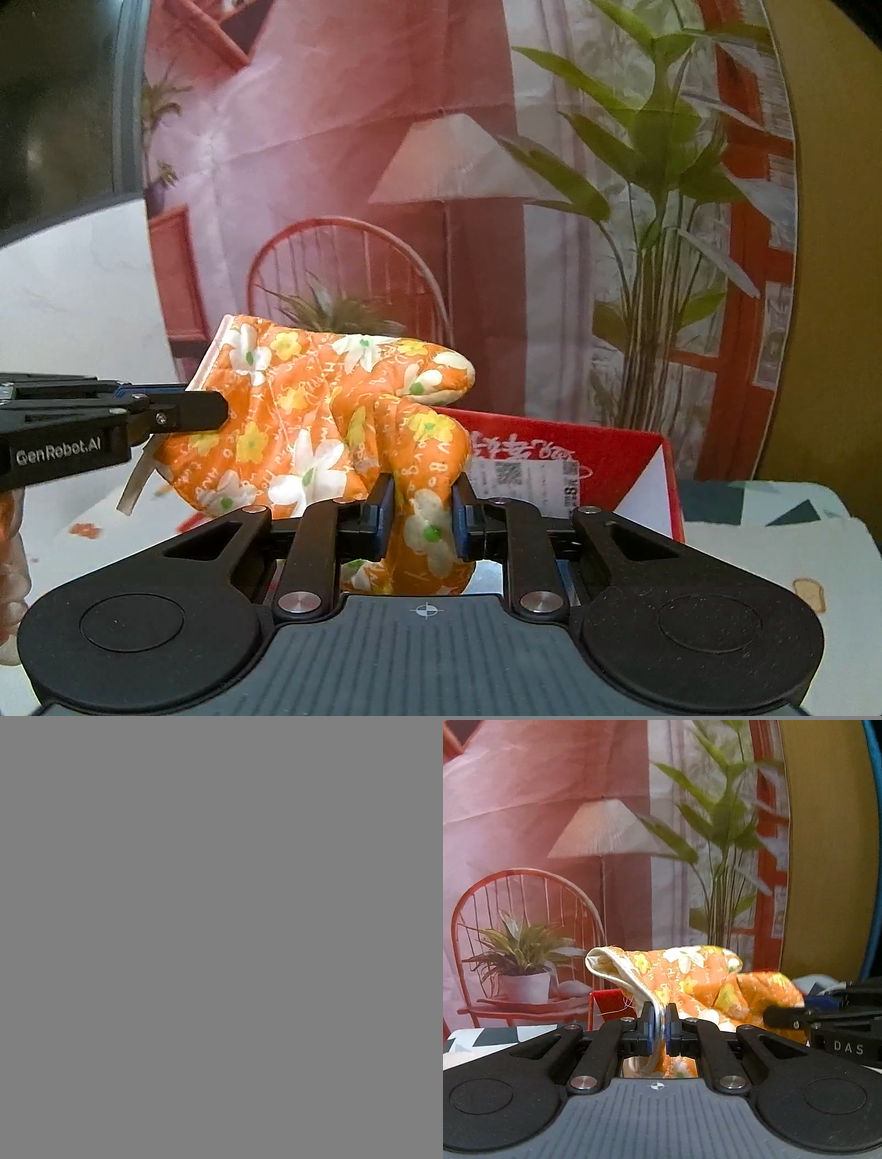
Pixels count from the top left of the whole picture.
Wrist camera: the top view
The camera depth at the point at (541, 577) is 63 millimetres.
Of the red box seen at (623, 441) and the point at (80, 285), the camera is closer to the red box seen at (623, 441).
From the viewpoint of this photo, the point at (435, 505) is 129 millimetres away.
